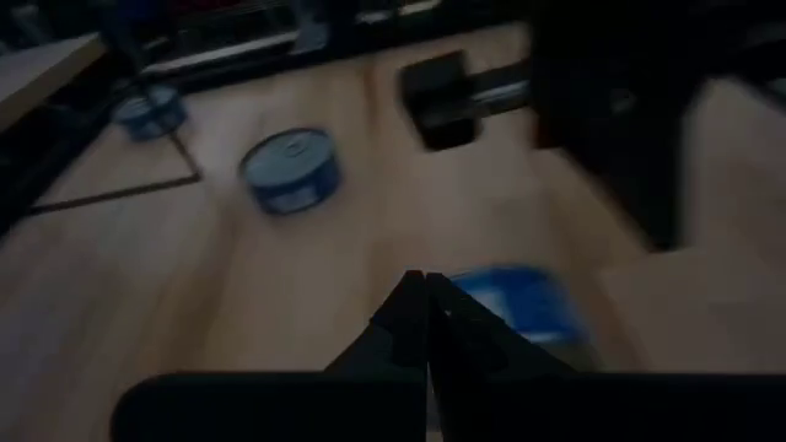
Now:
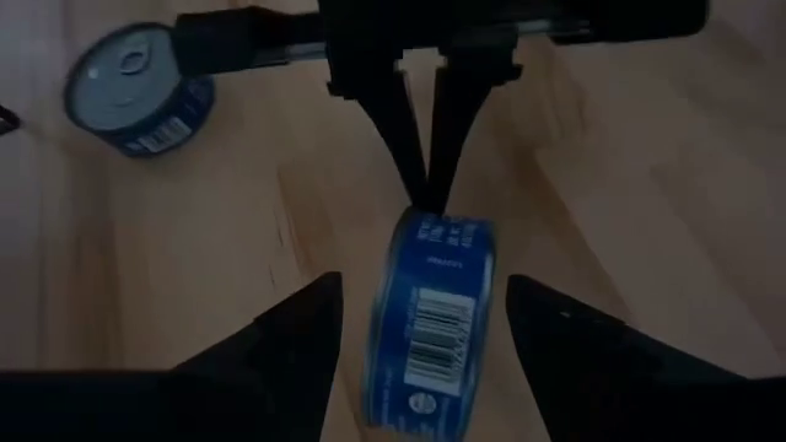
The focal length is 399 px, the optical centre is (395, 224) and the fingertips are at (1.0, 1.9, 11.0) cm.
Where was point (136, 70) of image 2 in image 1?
[293, 155]
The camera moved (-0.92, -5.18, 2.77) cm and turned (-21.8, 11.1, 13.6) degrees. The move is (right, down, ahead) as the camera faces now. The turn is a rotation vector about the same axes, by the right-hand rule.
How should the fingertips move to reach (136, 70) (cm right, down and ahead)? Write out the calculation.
Match in image 1: (293, 155)
Lens distortion: small
Corrected for the turn = (293, 155) rotated by (21.8, -11.1, -13.6) degrees = (144, 11)
Shift in y = 11 - 70 = -59 px
Pixels from centre = 11 - 224 = -213 px
Depth = (focal length * move down - pixels from centre * move ahead) / shift = (399 * (-5.18) - (-213) * 2.77) / (-59) = (-2066.82 - (-590.01)) / (-59) = -1476.81 / (-59) = 25.0 cm
Right of the camera ~ -16.4 cm
Down from the camera ~ -9.8 cm
Offset = (right, down, depth) - fingertips = (-16.4, -9.8, 25.0) - (1.0, 1.9, 11.0) = (-17.4, -11.7, 14.0) cm
Is that point where the fingertips would close? no
